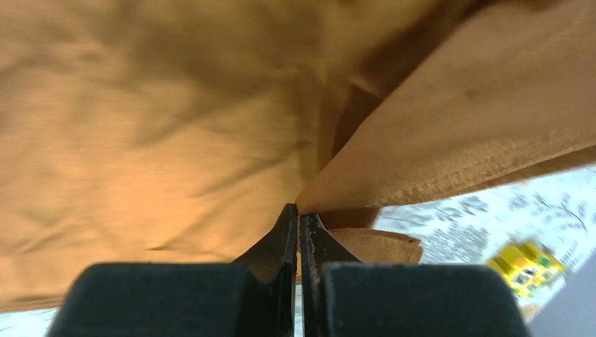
does the camera sit more than 7 cm from the spot at (505, 41)
Yes or no?
Answer:
Yes
How far does the camera sit from the spot at (140, 191) in centimeters? A rough figure will do.
Answer:
Roughly 18 cm
Where along the depth axis is the spot at (424, 37), counting from the camera in centimeters? A rough figure will do.
Answer:
Roughly 17 cm
